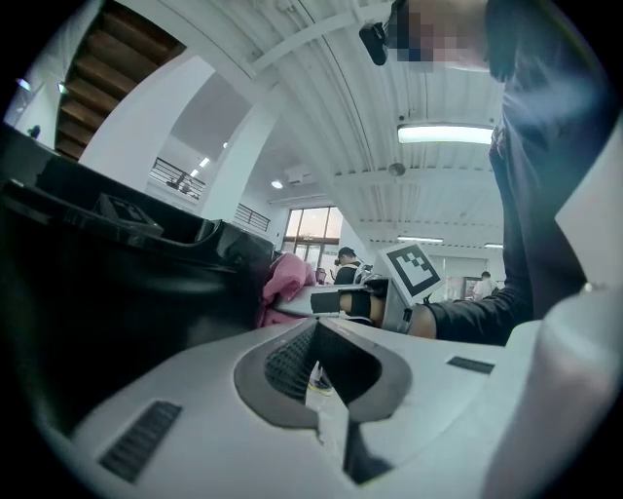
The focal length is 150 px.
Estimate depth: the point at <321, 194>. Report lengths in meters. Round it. Around 6.33 m
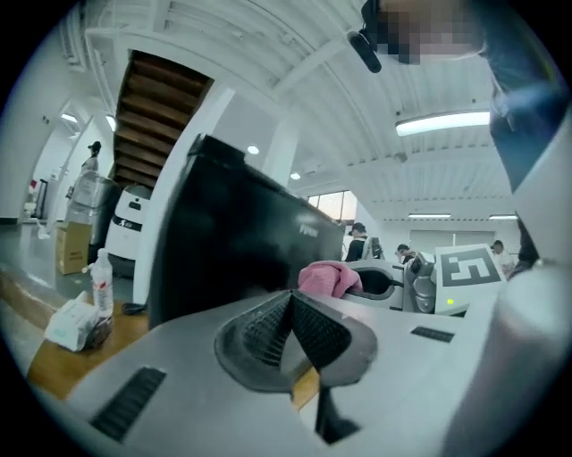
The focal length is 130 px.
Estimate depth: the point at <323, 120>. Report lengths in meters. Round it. Around 1.62 m
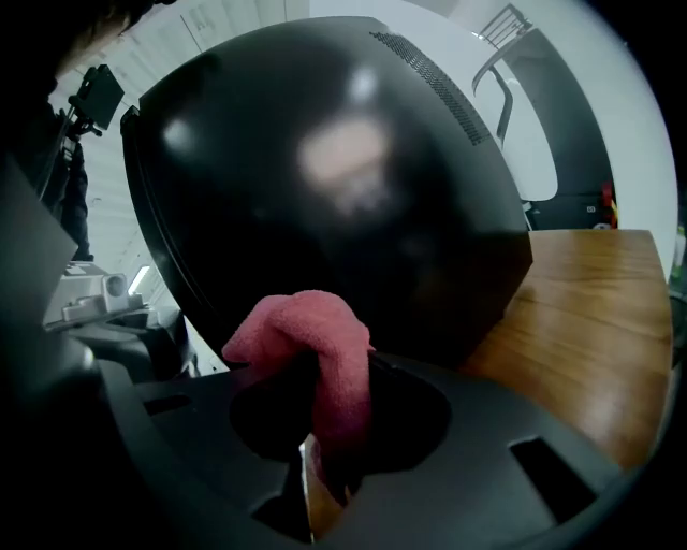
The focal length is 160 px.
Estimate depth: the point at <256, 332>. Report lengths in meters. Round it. Around 0.09 m
